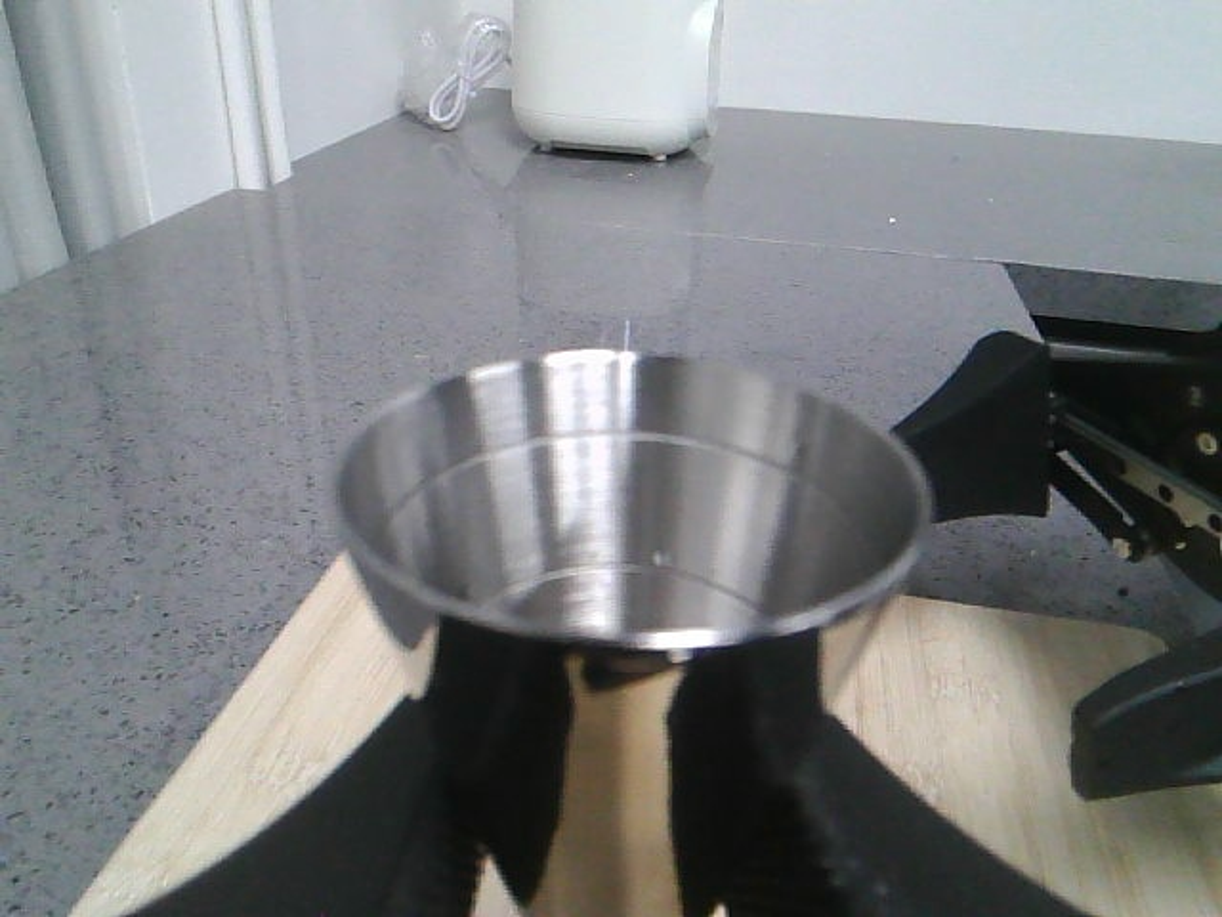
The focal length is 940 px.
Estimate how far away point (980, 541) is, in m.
0.388
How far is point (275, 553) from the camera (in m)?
0.353
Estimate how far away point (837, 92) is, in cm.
124.2
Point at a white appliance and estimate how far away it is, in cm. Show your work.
Pixel: (613, 75)
Opposite edges: (514, 79), (716, 79)
Size in pixels = 716 - 514 = 202 px
True size ~ 20.2 cm
Distance from the camera = focal length * true size / size in pixels = 940 * 20.2 / 202 = 94.0 cm
